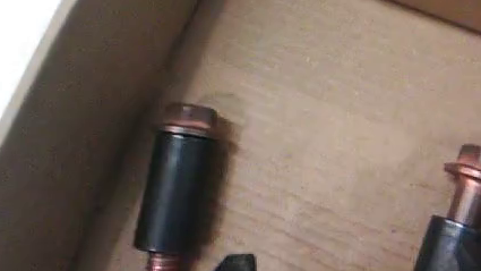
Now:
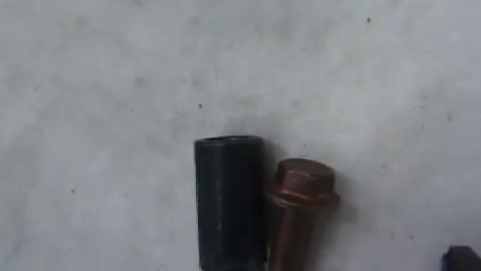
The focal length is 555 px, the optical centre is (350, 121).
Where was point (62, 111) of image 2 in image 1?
out of view
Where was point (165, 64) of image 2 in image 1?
out of view
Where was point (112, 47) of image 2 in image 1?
out of view
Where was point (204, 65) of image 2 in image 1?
out of view
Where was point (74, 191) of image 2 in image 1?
out of view
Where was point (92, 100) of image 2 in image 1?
out of view
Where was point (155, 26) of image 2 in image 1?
out of view
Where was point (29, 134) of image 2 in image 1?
out of view
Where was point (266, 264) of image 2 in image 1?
on the gripper
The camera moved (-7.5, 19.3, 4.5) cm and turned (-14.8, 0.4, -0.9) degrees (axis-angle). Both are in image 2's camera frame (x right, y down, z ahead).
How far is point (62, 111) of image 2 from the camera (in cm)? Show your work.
Same point in image 1: out of view, so can't triangulate
Depth by eye ≈ 15.4 cm
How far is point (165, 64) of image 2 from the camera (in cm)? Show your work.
Same point in image 1: out of view, so can't triangulate
Depth by eye ≈ 15.0 cm
